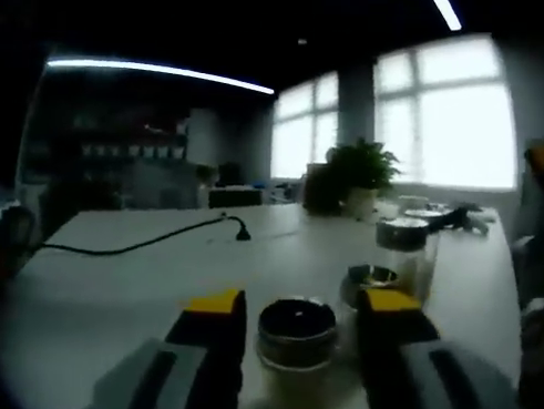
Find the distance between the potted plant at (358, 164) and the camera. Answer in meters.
Roughly 1.023 m from the viewpoint.

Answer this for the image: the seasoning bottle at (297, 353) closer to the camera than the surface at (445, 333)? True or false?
True.

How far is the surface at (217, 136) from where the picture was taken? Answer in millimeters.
About 5627 mm.

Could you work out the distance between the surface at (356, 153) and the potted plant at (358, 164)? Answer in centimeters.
Estimated: 5.7 cm.

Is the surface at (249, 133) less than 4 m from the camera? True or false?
False.

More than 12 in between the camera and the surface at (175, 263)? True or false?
True.

